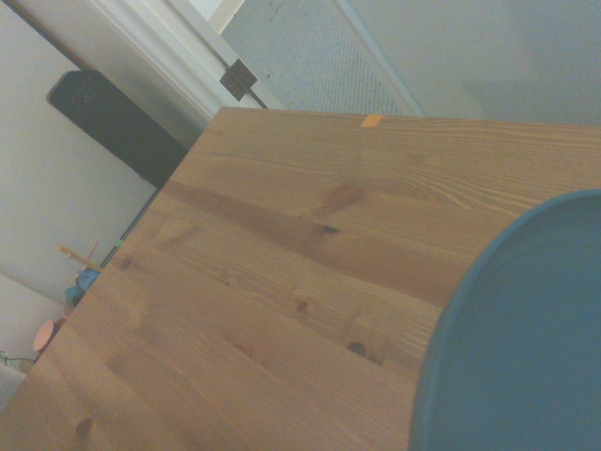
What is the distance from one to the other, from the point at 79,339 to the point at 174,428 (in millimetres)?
248

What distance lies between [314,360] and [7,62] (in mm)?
1961

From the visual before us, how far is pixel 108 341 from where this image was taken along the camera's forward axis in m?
0.654

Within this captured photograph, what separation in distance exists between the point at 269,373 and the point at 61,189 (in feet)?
6.268

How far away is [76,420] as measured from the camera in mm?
607

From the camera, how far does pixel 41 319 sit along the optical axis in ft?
7.183

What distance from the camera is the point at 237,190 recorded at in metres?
0.667

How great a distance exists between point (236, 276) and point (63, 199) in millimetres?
1801

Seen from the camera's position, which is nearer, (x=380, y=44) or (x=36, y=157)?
(x=380, y=44)

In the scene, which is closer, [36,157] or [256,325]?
[256,325]

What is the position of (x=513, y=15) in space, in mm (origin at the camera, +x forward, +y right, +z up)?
(791, 291, 287)

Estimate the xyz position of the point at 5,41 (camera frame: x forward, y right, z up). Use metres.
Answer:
(1.975, -1.018, 0.629)

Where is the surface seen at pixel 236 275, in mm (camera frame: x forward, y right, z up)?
(575, -66, -52)

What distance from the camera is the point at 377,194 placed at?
1.686 feet

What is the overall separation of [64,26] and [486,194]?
191.3 centimetres

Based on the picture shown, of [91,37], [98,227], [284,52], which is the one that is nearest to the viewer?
[91,37]

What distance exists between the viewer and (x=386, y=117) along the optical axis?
568 millimetres

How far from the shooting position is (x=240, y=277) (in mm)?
569

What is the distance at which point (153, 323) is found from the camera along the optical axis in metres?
0.617

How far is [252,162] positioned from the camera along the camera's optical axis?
68.3 centimetres

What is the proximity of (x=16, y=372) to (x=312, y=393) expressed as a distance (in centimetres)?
53.0

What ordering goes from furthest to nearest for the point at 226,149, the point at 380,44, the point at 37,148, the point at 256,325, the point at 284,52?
1. the point at 284,52
2. the point at 37,148
3. the point at 380,44
4. the point at 226,149
5. the point at 256,325

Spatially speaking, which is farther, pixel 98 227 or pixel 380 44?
pixel 98 227
